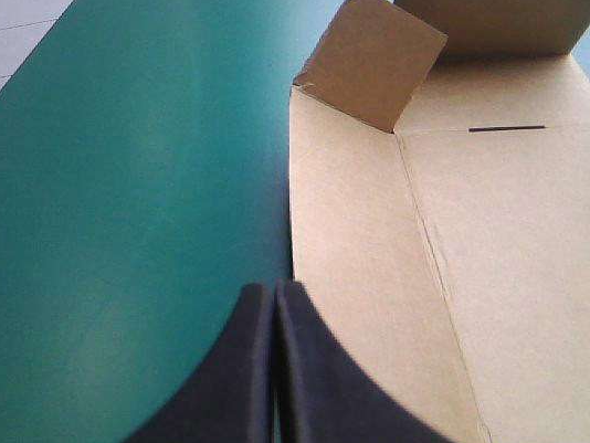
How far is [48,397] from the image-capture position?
0.297 metres

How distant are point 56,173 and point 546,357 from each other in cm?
36.2

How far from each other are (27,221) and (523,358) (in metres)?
0.334

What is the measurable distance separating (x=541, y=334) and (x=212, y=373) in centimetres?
28.7

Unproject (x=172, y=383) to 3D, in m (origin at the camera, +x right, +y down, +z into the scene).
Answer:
(-0.066, 0.088, 0.302)

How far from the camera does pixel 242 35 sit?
0.589 meters

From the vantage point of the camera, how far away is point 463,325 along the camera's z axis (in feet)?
1.075

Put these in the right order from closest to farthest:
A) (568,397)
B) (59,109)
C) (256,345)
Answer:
(256,345) < (568,397) < (59,109)

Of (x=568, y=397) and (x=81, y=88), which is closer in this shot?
(x=568, y=397)

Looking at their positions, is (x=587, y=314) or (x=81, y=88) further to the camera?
(x=81, y=88)

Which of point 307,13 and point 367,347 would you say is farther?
point 307,13

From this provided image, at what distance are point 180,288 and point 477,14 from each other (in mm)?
339

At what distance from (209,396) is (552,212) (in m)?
0.369

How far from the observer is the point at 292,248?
36.5 cm

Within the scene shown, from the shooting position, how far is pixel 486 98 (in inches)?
19.40

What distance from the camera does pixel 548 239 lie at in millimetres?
374

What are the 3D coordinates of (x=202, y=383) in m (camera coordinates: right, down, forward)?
(-0.013, 0.023, 0.080)

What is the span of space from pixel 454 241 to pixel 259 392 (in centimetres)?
31.5

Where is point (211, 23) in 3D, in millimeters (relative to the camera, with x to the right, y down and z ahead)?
(-96, -228, 612)

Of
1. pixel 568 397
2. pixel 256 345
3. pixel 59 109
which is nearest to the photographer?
pixel 256 345

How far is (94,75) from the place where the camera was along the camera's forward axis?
1.747 feet

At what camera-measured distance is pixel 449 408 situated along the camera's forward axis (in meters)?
0.294

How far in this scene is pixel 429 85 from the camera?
50.9cm
